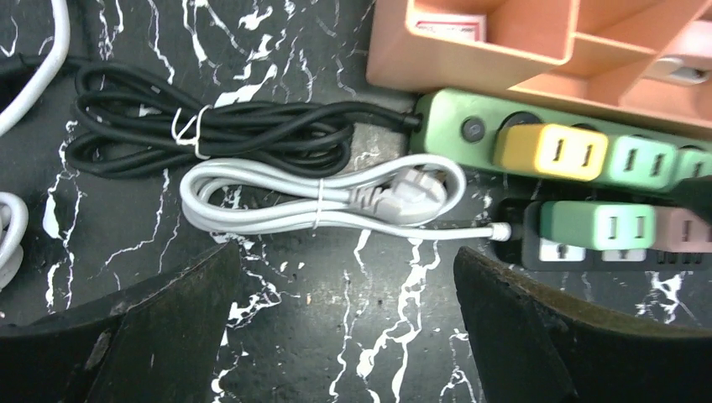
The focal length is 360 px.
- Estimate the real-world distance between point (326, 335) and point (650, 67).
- 26.6 cm
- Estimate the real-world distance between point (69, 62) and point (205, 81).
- 7.5 cm
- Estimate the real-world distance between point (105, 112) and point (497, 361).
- 23.6 cm
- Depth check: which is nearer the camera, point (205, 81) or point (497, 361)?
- Point (497, 361)
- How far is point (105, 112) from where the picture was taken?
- 21.0 cm
